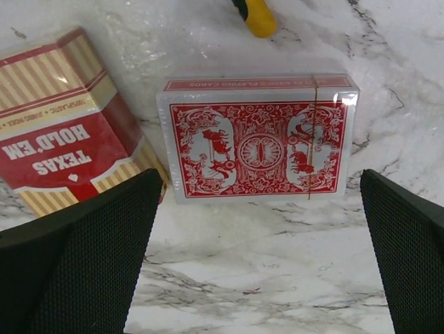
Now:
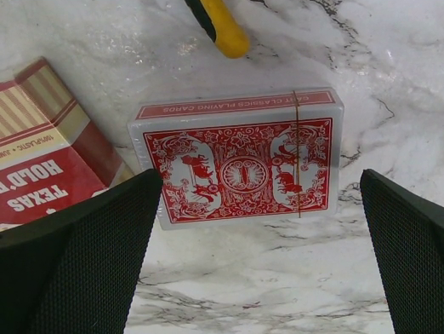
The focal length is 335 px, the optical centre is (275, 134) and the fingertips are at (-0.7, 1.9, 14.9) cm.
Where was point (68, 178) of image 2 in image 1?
[94, 145]
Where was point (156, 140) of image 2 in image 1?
[181, 112]
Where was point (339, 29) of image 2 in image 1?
[359, 18]
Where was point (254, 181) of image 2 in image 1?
[269, 159]
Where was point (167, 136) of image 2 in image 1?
[192, 109]
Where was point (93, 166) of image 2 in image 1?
[119, 134]
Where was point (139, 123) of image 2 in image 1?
[167, 94]
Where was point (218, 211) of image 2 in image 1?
[232, 188]
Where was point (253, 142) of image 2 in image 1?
[272, 120]
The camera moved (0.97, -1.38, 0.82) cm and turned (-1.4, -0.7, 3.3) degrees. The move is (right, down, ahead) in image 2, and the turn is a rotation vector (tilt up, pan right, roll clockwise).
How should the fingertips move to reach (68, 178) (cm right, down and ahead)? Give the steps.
Same point in image 1: (94, 145)
Lens distortion: small
With the camera's turn undone = (94, 145) rotated by (1.4, 0.7, -3.3) degrees = (100, 147)
Shift in x = 100 - 68 = 32 px
Pixels from centre = 100 - 275 = -175 px
Depth = (focal length * move right - pixels from centre * move ahead) / shift = (335 * 0.97 - (-175) * 0.82) / 32 = (324.95 - (-143.5)) / 32 = 468.45 / 32 = 14.6 cm
Right of the camera = (x - centre x) * depth / focal length = (68 - 275) * 14.6 / 335 = -9.0 cm
Down from the camera = (y - centre y) * depth / focal length = (178 - 134) * 14.6 / 335 = 1.9 cm
From the fingertips = (right, down, depth) - fingertips = (-9.0, 1.9, 14.6) - (-0.7, 1.9, 14.9) = (-8.3, 0.0, -0.3) cm
Between the fingers? no
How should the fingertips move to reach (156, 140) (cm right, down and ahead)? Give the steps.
Same point in image 1: (181, 112)
Lens distortion: small
With the camera's turn undone = (181, 112) rotated by (1.4, 0.7, -3.3) degrees = (184, 109)
Shift in y = 109 - 140 = -31 px
Pixels from centre = 109 - 134 = -25 px
Depth = (focal length * move down - pixels from centre * move ahead) / shift = (335 * (-1.38) - (-25) * 0.82) / (-31) = (-462.3 - (-20.5)) / (-31) = -441.8 / (-31) = 14.3 cm
Right of the camera = (x - centre x) * depth / focal length = (156 - 275) * 14.3 / 335 = -5.1 cm
Down from the camera = (y - centre y) * depth / focal length = (140 - 134) * 14.3 / 335 = 0.3 cm
From the fingertips = (right, down, depth) - fingertips = (-5.1, 0.3, 14.3) - (-0.7, 1.9, 14.9) = (-4.4, -1.6, -0.6) cm
Between the fingers? maybe
